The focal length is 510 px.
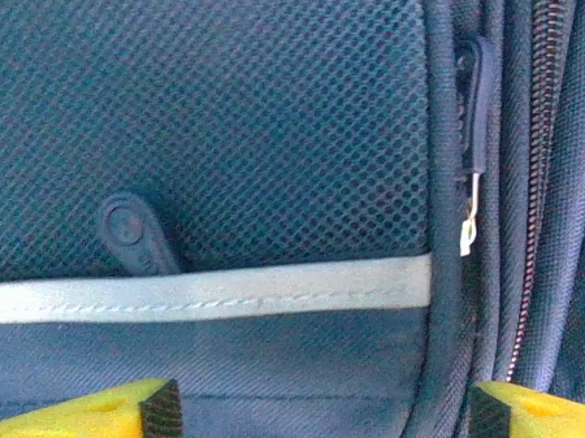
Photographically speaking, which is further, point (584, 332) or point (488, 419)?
point (584, 332)

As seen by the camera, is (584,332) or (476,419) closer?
(476,419)

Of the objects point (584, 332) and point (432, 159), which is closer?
point (432, 159)

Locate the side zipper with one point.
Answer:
(468, 190)

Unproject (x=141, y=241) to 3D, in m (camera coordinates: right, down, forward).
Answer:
(-0.029, 0.004, 0.097)

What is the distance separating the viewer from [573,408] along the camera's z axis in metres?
0.075

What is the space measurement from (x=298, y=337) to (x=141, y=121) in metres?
0.051

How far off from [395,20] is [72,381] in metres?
0.096

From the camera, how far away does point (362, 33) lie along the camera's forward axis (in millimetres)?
88

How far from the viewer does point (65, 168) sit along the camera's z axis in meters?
0.100

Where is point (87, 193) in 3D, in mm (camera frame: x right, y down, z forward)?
(-40, -5, 100)

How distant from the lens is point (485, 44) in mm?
94

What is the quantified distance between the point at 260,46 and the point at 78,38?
0.034m

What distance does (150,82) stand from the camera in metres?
0.095

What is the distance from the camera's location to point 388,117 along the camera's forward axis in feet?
0.292

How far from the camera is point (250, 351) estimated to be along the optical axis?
101 mm

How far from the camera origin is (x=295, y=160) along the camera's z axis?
94 millimetres

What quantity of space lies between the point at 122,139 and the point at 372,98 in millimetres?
48
